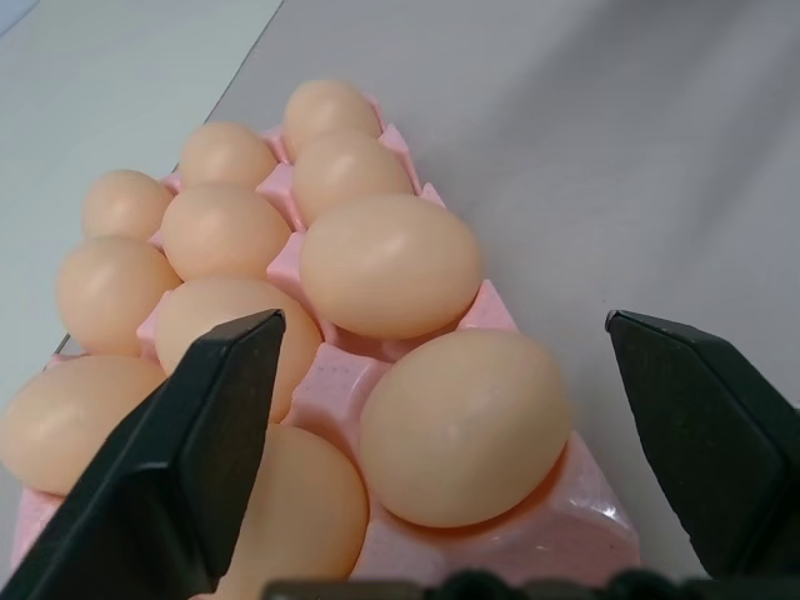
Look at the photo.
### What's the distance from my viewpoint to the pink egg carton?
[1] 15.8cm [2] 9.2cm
2

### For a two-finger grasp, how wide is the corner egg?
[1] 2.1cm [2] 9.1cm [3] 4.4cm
3

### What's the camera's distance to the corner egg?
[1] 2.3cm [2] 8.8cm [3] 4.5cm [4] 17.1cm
2

